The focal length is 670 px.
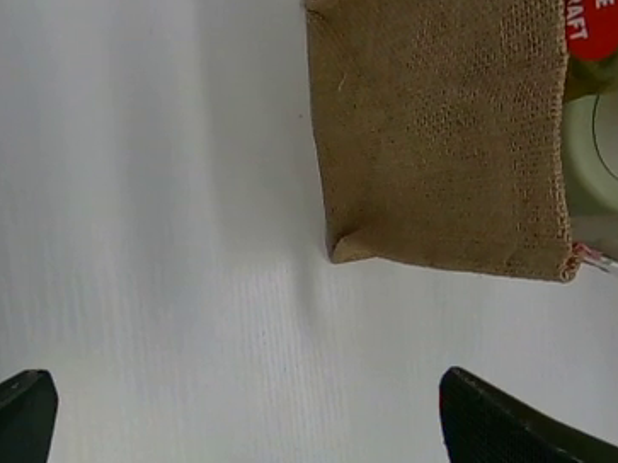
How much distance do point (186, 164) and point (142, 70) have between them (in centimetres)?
4.9

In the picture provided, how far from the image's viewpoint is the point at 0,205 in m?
0.29

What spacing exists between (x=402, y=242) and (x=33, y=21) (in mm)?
196

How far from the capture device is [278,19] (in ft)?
1.15

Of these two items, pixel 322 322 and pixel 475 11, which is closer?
pixel 475 11

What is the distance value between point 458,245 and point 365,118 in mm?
86

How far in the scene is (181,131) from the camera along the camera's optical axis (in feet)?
1.08

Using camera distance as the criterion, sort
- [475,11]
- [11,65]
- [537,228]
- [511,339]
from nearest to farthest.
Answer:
1. [537,228]
2. [475,11]
3. [11,65]
4. [511,339]

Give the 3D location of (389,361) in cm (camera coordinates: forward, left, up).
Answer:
(37.8, -4.5, -7.4)

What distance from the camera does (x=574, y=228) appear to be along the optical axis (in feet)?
0.97

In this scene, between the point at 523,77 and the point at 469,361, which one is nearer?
the point at 523,77

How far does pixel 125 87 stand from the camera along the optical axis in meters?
0.32

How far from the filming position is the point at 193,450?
0.33m

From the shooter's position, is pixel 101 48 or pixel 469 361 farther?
pixel 469 361

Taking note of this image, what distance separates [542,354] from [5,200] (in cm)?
32.5

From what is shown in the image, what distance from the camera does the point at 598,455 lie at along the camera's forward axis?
9.5cm

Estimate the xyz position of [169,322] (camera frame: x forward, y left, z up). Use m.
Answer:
(0.324, 0.070, -0.045)

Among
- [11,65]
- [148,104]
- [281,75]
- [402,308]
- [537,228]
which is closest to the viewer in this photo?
[537,228]

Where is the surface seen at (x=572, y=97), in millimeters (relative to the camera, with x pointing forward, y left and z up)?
(244, -90, 45)

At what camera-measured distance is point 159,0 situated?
1.068 feet

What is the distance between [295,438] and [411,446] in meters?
0.07

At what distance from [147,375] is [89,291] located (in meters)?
0.05

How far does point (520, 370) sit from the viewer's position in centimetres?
41.8
